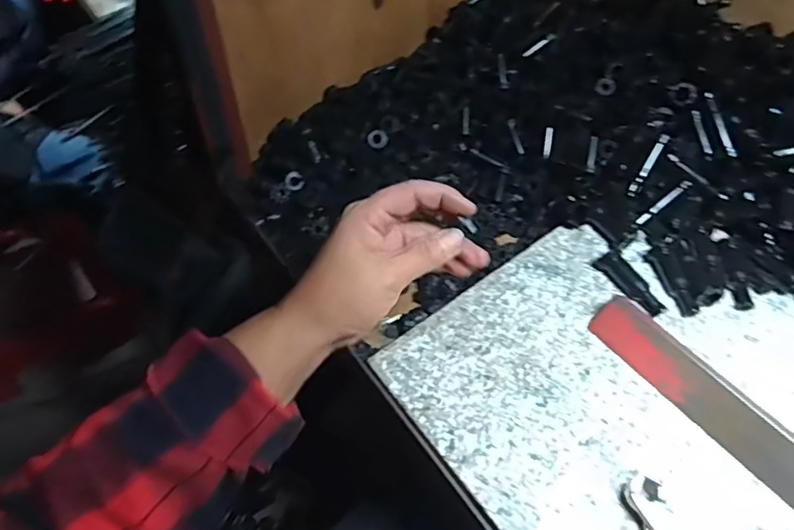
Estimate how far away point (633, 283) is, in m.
0.471
